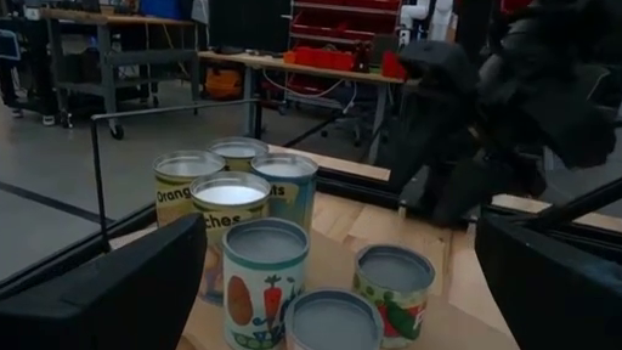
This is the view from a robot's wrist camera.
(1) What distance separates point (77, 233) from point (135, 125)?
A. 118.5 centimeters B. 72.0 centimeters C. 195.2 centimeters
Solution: C.
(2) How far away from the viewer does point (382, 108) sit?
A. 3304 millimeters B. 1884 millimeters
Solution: A.
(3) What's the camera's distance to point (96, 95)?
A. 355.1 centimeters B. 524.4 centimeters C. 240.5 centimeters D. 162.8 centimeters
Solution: A.
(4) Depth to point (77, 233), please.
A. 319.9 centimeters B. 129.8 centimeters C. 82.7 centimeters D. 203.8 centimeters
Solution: D.
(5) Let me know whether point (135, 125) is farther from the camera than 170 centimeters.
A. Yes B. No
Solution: A.
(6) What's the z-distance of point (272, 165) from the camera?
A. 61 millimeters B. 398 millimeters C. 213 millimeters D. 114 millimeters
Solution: B.
